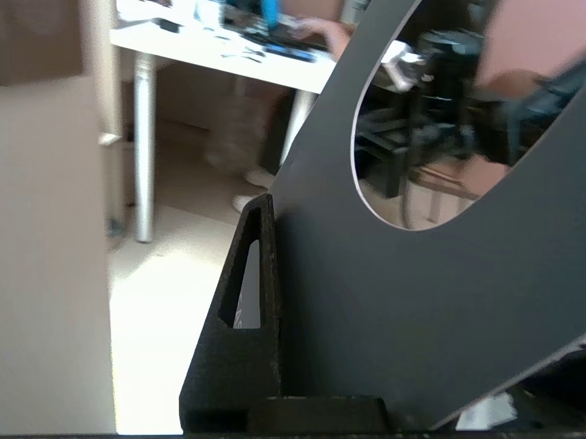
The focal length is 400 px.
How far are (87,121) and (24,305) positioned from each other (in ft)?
0.623

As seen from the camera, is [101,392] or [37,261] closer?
[37,261]

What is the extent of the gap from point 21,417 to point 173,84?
2.163 m

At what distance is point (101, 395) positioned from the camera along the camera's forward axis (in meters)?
0.550

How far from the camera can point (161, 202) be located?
1.658 meters

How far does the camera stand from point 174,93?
231.5cm

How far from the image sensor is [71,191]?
36.9 centimetres

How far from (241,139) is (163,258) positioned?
0.673 m

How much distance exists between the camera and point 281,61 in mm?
1060

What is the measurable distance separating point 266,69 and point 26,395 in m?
0.839

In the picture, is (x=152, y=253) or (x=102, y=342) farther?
(x=152, y=253)

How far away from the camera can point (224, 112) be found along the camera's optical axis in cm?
179.2

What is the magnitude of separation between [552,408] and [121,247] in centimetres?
137.3

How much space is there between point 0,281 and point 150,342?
850 mm

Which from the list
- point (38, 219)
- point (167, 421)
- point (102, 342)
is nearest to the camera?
point (38, 219)

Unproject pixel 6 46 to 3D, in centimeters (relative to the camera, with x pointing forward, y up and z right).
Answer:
(25.0, 11.6, -19.1)

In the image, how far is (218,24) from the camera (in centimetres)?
116.8

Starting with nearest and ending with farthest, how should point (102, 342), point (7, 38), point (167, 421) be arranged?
point (7, 38), point (102, 342), point (167, 421)

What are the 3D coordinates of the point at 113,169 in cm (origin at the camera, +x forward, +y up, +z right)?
(126.0, 16.1, -58.9)

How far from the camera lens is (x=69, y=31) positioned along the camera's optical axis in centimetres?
28.1

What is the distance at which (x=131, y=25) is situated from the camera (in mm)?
1123

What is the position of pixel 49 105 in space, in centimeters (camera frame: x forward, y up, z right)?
(31.3, 9.4, -20.1)

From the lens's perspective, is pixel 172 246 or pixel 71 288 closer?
pixel 71 288
